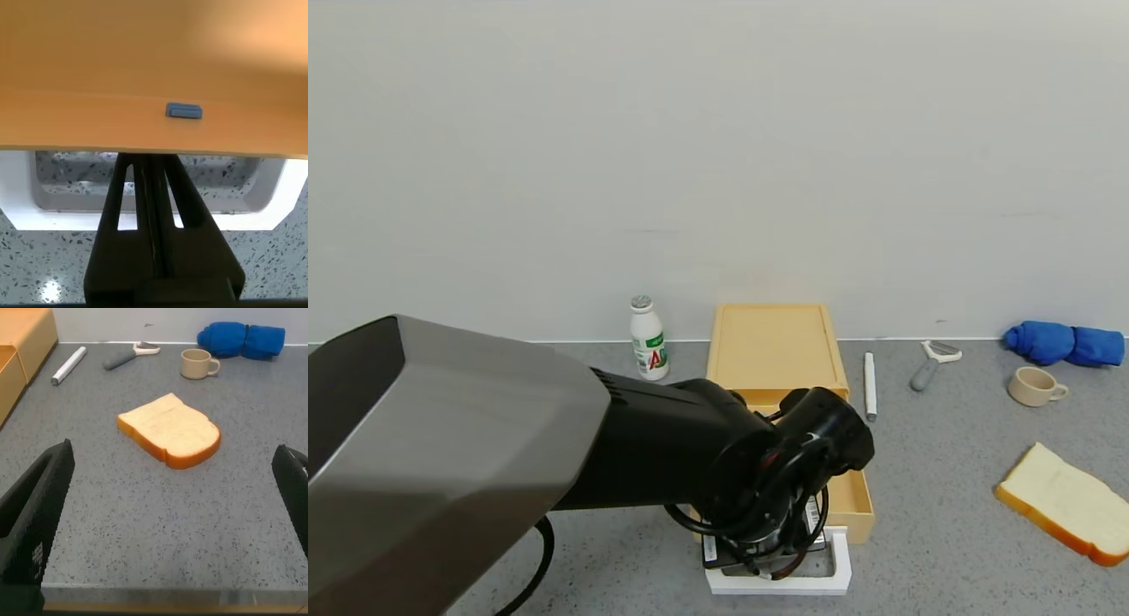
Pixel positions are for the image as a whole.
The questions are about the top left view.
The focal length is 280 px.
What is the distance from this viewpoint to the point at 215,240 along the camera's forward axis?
7.8 cm

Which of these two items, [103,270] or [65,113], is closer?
[103,270]

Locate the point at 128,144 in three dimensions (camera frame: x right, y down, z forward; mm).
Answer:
(-8, -3, 85)

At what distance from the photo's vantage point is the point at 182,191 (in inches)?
3.82

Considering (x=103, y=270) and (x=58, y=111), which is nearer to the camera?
(x=103, y=270)

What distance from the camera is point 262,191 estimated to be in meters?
0.161

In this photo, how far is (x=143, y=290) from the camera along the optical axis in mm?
59

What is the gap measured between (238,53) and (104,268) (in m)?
0.121

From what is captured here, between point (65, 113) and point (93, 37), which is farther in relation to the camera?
point (93, 37)

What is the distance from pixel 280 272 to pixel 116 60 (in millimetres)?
200

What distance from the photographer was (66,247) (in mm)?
171

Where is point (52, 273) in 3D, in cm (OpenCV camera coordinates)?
(-6.7, 7.9, 17.6)

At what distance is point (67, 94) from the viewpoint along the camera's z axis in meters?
0.131

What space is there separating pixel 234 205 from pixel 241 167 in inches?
0.97

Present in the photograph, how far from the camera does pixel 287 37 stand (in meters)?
0.146

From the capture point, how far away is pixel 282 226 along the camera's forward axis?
0.204 metres

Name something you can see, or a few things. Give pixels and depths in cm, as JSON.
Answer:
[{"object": "white handle", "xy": [16, 201], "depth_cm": 12.5}]

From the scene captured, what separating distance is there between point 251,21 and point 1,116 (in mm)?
121
